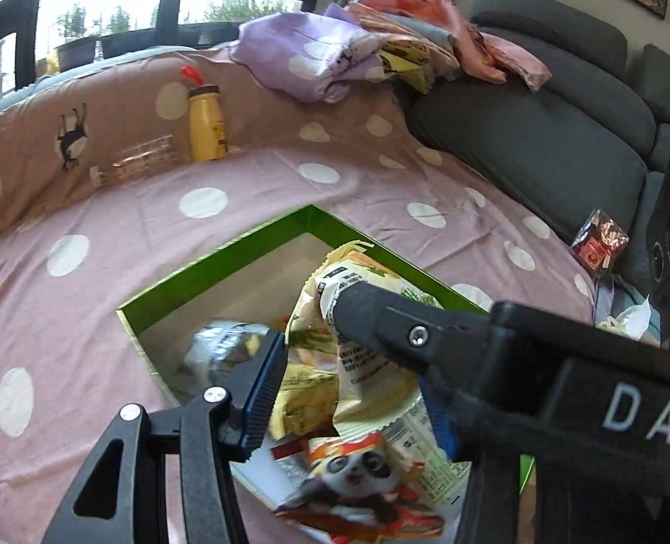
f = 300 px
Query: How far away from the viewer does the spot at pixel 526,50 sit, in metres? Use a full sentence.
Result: The spot at pixel 526,50 has a depth from the camera of 0.570 metres.
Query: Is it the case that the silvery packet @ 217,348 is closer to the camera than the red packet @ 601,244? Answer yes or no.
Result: yes
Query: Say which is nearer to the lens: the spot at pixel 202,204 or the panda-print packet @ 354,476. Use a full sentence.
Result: The nearer to the camera, of the spot at pixel 202,204 and the panda-print packet @ 354,476, is the panda-print packet @ 354,476.
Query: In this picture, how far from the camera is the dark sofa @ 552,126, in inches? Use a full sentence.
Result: The camera sees the dark sofa @ 552,126 at a depth of 21.3 inches.
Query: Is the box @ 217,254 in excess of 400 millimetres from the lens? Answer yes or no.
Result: no
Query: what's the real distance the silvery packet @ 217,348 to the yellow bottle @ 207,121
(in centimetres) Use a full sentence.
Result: Going straight from the silvery packet @ 217,348 to the yellow bottle @ 207,121 covers 42.6 centimetres.
